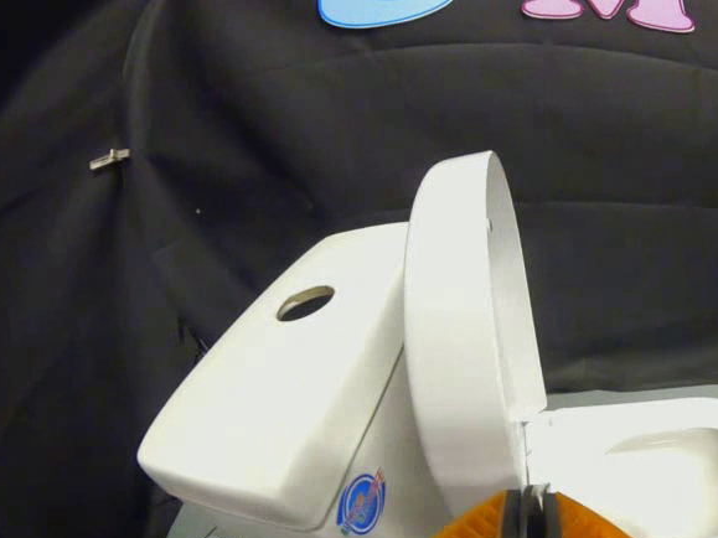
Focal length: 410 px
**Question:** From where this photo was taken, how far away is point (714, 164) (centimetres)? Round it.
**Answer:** Around 61 centimeters

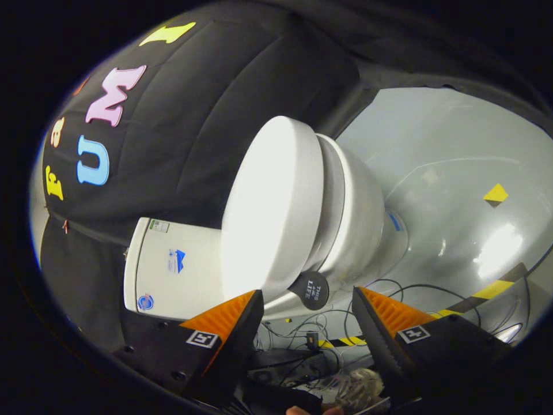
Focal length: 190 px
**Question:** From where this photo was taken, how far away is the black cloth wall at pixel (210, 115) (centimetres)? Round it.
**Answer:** Around 68 centimeters

